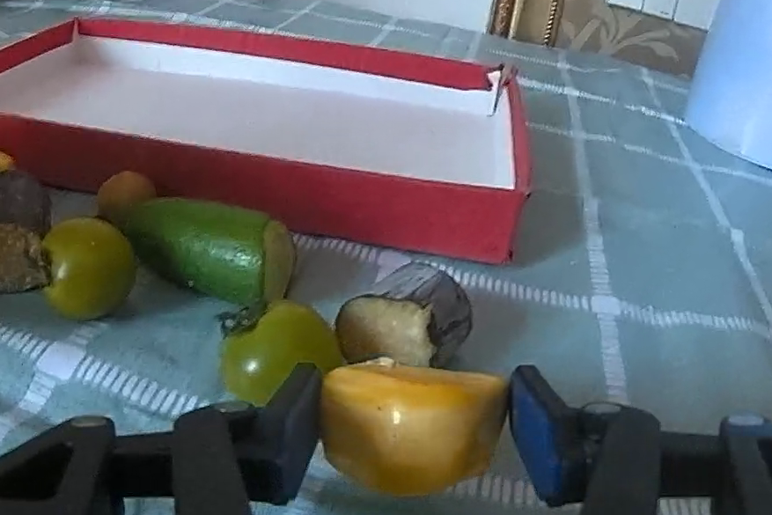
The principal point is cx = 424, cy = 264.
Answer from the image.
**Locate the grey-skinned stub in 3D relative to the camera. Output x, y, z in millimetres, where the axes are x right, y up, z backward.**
(0, -30, -195)

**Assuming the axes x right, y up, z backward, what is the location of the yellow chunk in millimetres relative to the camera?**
(-1, -39, -119)

